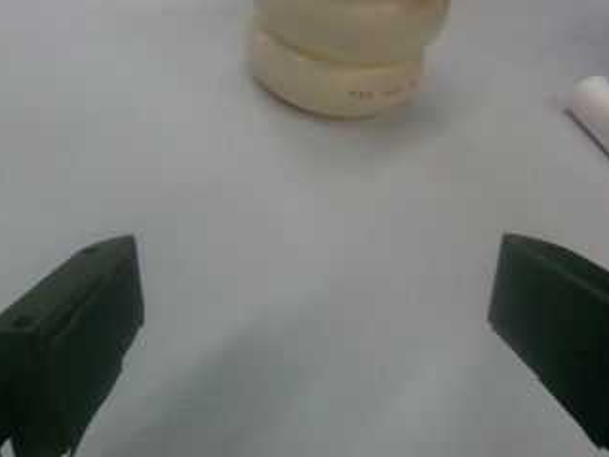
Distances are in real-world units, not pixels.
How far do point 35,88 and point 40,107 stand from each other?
1.6 centimetres

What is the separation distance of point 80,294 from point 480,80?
0.289m

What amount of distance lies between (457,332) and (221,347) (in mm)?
89

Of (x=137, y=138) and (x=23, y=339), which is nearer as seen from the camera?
(x=23, y=339)

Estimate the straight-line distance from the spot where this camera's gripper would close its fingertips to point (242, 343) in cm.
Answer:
4.8

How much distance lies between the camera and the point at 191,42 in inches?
9.92

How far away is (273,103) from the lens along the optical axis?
228mm

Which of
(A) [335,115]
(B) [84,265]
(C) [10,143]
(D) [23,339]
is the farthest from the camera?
(A) [335,115]

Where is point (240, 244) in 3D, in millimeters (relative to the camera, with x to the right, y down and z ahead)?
(-26, 7, 166)

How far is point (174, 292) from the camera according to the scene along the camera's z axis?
0.148 m

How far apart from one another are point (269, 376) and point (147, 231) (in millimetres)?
74

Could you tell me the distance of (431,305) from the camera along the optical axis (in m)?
0.166

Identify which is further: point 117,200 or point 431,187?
point 431,187

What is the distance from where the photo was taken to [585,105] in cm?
26.2

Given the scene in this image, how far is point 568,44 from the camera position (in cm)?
34.8

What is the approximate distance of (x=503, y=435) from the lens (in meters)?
0.140

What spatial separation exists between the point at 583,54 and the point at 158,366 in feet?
1.264

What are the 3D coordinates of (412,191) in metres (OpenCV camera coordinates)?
(0.052, -0.018, 0.204)

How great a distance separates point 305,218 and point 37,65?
0.170m

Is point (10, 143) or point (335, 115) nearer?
point (10, 143)

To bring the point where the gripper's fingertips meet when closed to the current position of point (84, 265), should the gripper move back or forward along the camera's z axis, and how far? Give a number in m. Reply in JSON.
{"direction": "back", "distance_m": 0.038}

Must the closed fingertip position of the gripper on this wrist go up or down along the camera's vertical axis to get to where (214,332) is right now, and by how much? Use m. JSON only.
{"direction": "down", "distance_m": 0.028}

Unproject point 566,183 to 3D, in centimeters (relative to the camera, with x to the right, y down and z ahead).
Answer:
(14.0, -2.4, 23.1)

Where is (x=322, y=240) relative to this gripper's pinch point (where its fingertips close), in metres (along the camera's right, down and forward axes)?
(0.006, -0.002, 0.061)

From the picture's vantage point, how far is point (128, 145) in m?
0.189

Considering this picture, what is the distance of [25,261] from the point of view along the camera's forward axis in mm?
144

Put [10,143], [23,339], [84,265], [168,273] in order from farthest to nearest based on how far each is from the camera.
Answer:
[10,143] > [168,273] > [84,265] > [23,339]
